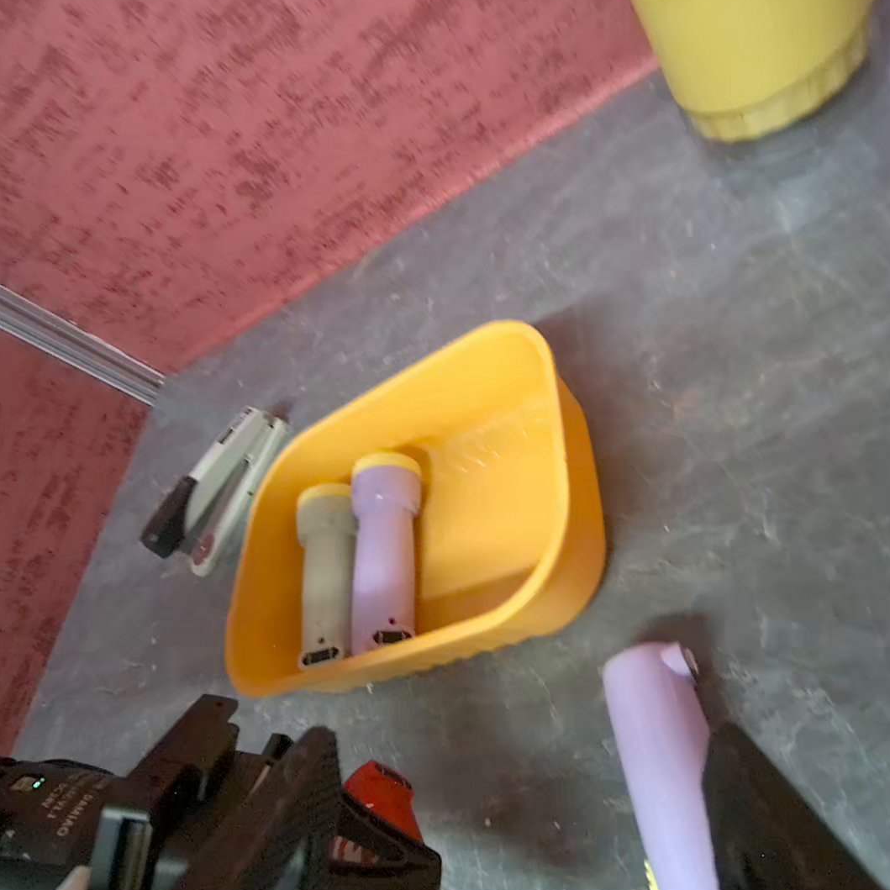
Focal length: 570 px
L/R of the lilac flashlight at x=385, y=550 w.r.t. gripper = left
fingertip distance (the pale green flashlight at x=324, y=559) = 30.2cm
fingertips to the orange-yellow tray at x=505, y=357 = 26.0cm
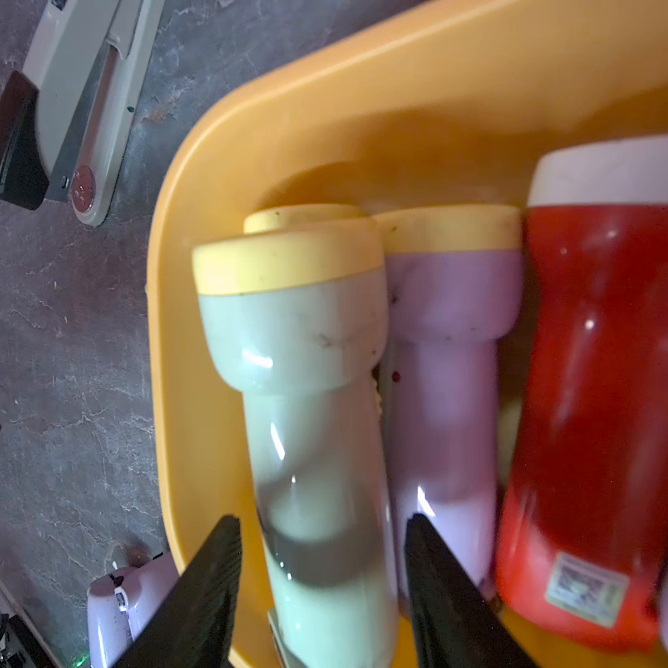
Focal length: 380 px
L/R of the tray at x=367, y=116 w.r.t. gripper = right
fingertip distance (the green flashlight at x=310, y=405) = 3.6cm
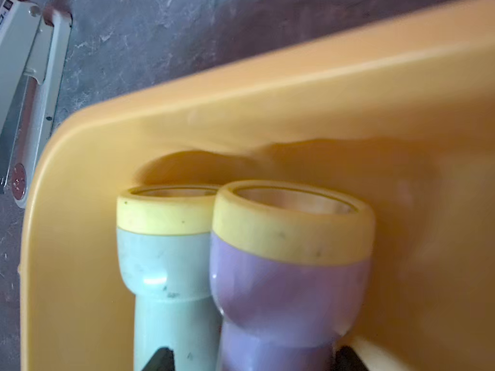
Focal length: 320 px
L/R of the grey-white stapler at x=13, y=102 w.r.t. gripper = left
fingertip distance (the lilac flashlight at x=287, y=281) = 4.0cm
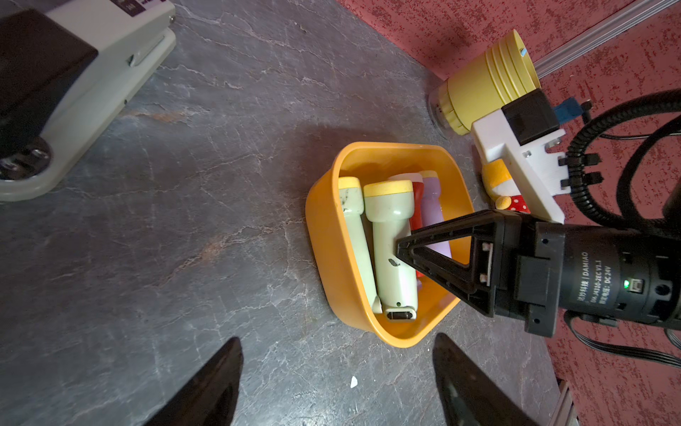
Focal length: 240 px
L/R of the pale green flashlight w.r.t. gripper = right
fingertip distance (the grey-white stapler) = 17.5cm
